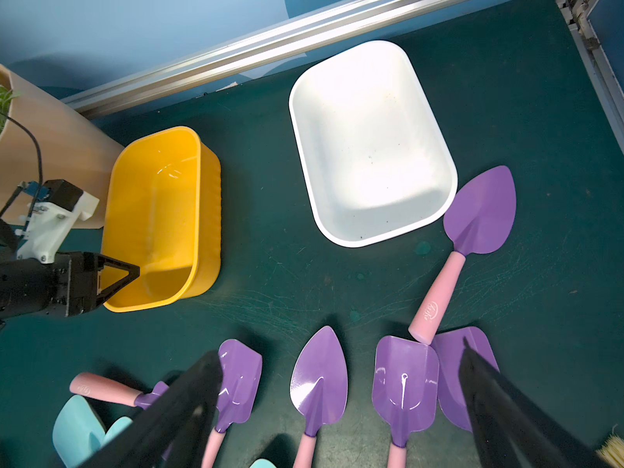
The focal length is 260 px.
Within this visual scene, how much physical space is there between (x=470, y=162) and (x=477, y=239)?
97 mm

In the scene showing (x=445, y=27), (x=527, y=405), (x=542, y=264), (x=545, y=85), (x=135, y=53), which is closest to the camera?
(x=527, y=405)

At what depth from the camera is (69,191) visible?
1.097 ft

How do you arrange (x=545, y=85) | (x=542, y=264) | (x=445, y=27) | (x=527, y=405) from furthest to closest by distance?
(x=445, y=27) > (x=545, y=85) > (x=542, y=264) > (x=527, y=405)

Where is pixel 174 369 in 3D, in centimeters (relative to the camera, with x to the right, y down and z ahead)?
(-19.2, 17.8, 40.2)

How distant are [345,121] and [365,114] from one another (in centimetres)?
3.1

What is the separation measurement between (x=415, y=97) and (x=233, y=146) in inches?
11.65

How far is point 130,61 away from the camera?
0.43m

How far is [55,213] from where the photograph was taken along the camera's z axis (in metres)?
0.33

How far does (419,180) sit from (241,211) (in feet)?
0.88

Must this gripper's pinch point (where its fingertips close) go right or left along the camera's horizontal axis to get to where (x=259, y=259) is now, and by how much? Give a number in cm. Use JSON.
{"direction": "left", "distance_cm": 8.3}

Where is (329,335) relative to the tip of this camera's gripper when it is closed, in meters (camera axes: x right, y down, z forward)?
(0.014, 0.068, 0.228)

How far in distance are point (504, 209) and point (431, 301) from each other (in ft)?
0.44

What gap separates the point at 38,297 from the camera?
31.0 cm

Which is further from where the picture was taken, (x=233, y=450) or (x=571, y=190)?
(x=233, y=450)

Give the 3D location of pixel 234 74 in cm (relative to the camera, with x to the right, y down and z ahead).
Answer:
(-12.8, -25.4, 45.0)

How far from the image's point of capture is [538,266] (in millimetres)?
275

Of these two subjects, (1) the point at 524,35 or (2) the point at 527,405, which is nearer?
(2) the point at 527,405

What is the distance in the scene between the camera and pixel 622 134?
0.880 ft

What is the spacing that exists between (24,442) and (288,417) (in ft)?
1.43

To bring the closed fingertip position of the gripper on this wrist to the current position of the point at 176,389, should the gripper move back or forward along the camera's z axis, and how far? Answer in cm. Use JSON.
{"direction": "back", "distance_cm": 1.8}

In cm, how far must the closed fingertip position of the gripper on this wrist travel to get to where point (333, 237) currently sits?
20.5

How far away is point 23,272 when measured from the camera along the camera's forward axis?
295 millimetres

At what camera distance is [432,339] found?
0.27 m

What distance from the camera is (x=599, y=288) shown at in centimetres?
25.3

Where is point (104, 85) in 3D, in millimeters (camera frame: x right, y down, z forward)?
(-348, -235, 468)
